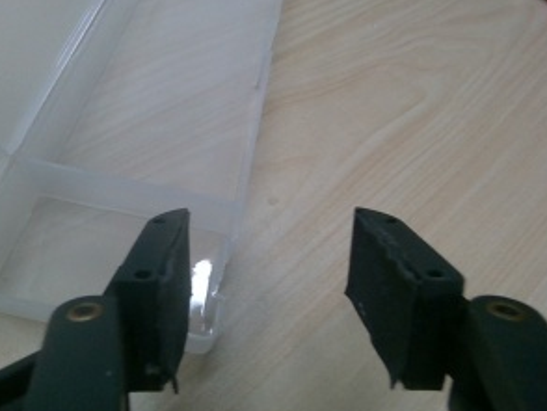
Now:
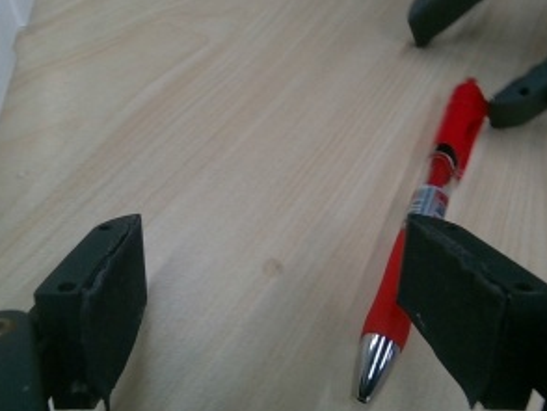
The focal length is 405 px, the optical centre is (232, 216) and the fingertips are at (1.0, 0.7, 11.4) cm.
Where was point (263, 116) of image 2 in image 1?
[477, 184]
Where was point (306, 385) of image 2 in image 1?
out of view
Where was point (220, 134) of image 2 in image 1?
[439, 196]
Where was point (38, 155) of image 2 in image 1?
[284, 184]
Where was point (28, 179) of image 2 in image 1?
[278, 206]
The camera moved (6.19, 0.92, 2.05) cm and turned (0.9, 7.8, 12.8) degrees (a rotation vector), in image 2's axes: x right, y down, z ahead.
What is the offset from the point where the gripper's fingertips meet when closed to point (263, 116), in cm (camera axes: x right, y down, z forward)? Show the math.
Match in image 1: (477, 184)
Lens distortion: small
Corrected for the turn = (477, 184) rotated by (-0.9, -7.8, -12.8) degrees = (396, 148)
Parallax in x = 396 − 263 = 133 px
Pixels from centre = 396 − 232 = 164 px
Depth = (focal length × move right − pixels from centre × move ahead) / parallax = (405 × 6.19 − 164 × 2.05) / 133 = (2506.95 − 336.2) / 133 = 2170.75 / 133 = 16.3 cm
Right of the camera = (x − centre x) × depth / focal length = (263 − 232) × 16.3 / 405 = 1.2 cm
Down from the camera = (y − centre y) × depth / focal length = (116 − 216) × 16.3 / 405 = -4.0 cm
Offset = (right, down, depth) − fingertips = (1.2, -4.0, 16.3) − (1.0, 0.7, 11.4) = (0.2, -4.7, 4.9) cm
Would closing now pinch that exact spot? no
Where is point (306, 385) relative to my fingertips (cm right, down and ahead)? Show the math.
Match in image 1: out of view, so can't triangulate
Estimated depth ≈ 10.7 cm
Right of the camera = (x − centre x) × depth / focal length = (306 − 232) × 10.7 / 405 = 2.0 cm
Down from the camera = (y − centre y) × depth / focal length = (385 − 216) × 10.7 / 405 = 4.5 cm
Offset = (right, down, depth) − fingertips = (2.0, 4.5, 10.7) − (1.0, 0.7, 11.4) = (1.0, 3.8, -0.7) cm
Would closing now pinch that exact spot? no
